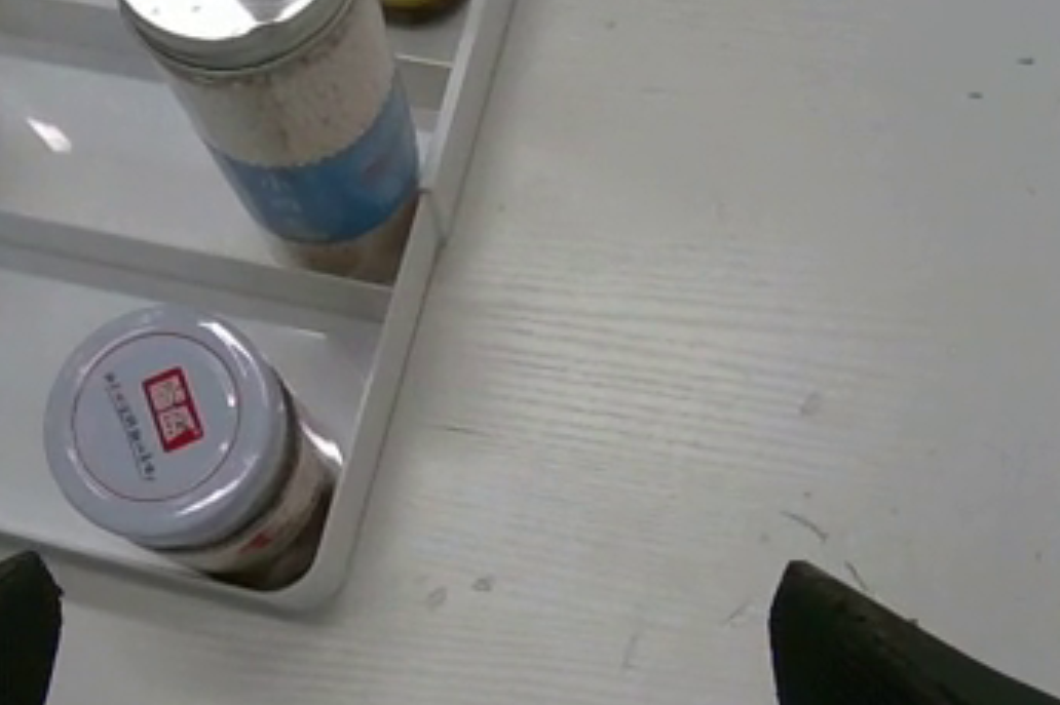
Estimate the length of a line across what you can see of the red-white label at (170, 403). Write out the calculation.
Actual span ≈ 1.9 cm
Edges: (161, 375), (185, 445)
Span in pixels = √((185 - 161)² + (445 - 375)²) = 74 px
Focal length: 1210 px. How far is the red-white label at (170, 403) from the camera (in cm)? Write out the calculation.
Depth = focal length · actual span / span in pixels = 1210 · 1.9 / 74 = 31.1 cm
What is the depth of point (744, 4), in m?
0.427
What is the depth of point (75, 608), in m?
0.398
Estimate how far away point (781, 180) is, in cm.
40.8
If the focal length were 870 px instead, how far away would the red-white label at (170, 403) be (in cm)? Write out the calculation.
Depth = focal length · actual span / span in pixels = 870 · 1.9 / 74 = 22.3 cm
